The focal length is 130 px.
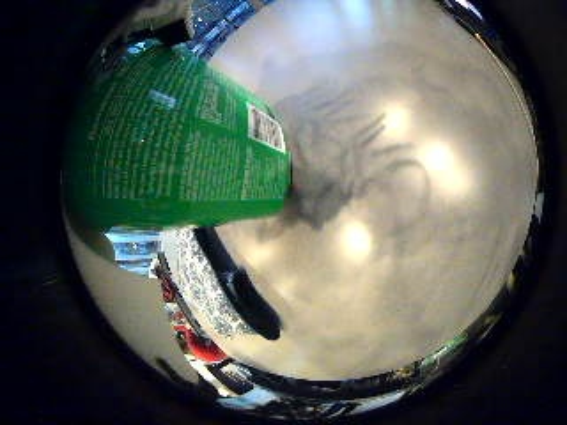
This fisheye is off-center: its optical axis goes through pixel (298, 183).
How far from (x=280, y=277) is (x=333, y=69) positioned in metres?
0.219

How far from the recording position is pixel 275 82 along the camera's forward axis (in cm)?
14.7

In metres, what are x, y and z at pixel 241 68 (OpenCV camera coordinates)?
(-0.121, -0.217, 0.203)

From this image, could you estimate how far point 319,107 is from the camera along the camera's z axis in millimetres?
115

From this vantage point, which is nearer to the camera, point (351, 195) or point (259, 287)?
point (351, 195)

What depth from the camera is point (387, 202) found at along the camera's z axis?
83 millimetres

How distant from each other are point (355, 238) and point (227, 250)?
0.161 metres

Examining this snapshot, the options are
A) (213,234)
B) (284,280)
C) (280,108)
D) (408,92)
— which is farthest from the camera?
(213,234)

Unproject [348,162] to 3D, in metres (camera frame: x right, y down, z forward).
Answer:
(0.035, -0.011, 0.099)

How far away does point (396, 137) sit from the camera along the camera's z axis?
0.085 m

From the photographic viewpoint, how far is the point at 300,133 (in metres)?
0.121

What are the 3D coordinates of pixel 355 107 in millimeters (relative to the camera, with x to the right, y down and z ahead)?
(45, -59, 101)

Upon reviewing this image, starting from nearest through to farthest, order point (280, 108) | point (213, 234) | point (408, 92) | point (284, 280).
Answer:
1. point (408, 92)
2. point (284, 280)
3. point (280, 108)
4. point (213, 234)

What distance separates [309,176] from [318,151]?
0.022 m

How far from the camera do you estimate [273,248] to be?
11.9 cm

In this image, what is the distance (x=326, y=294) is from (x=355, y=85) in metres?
0.189

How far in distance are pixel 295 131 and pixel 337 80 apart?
0.067 metres

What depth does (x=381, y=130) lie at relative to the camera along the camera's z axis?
0.295 ft

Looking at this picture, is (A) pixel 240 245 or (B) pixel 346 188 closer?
(B) pixel 346 188

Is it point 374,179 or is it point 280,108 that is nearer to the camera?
point 374,179

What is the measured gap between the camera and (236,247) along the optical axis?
142 mm

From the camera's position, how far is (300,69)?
0.436 ft

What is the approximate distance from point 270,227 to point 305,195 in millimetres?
49
